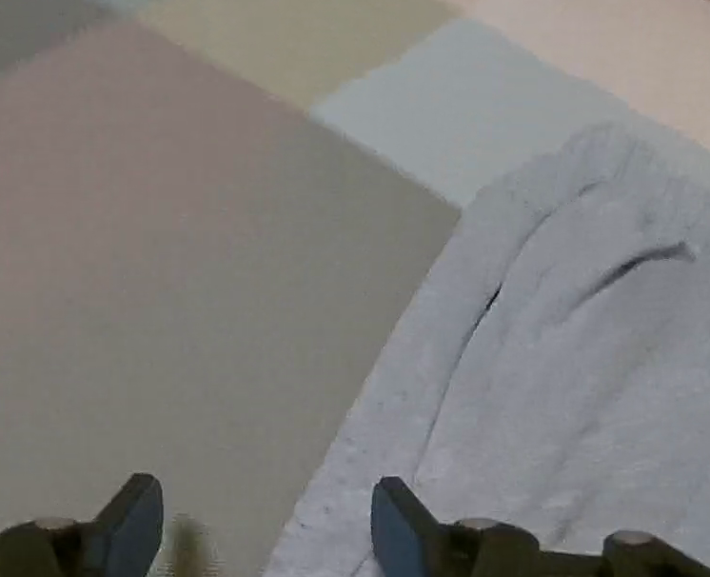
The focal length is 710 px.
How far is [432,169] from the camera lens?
30.7 centimetres

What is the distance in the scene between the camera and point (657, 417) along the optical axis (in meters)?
0.232

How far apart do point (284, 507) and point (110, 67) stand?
9.03 inches

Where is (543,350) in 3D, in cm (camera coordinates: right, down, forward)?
(6.9, 2.2, 25.2)

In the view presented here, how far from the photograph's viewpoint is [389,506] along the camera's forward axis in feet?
0.452

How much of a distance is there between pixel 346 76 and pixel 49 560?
11.67 inches

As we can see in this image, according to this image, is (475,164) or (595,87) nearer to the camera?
(475,164)

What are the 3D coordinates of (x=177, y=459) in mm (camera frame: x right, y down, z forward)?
(-51, 50, 199)

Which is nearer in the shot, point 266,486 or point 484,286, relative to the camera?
point 266,486

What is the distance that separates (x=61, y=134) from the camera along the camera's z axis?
0.278 metres

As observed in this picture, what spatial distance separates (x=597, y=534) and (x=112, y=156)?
0.229 metres

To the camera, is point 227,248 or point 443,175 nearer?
point 227,248

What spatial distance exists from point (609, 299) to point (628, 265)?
0.85 inches

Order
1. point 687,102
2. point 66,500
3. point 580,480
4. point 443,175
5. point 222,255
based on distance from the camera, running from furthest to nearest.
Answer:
point 687,102 → point 443,175 → point 222,255 → point 580,480 → point 66,500

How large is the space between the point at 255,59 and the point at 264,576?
0.252 meters

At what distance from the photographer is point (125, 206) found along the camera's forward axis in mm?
258

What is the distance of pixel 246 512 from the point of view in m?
0.192

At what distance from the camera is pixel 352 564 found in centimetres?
18.2

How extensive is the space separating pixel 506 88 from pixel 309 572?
11.03 inches

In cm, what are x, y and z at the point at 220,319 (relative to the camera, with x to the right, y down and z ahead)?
(-4.5, 1.0, 23.4)

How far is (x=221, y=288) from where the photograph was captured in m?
0.242

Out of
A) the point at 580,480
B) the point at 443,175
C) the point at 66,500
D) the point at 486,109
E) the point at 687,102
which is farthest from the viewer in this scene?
the point at 687,102

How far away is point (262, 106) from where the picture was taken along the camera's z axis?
0.315 meters
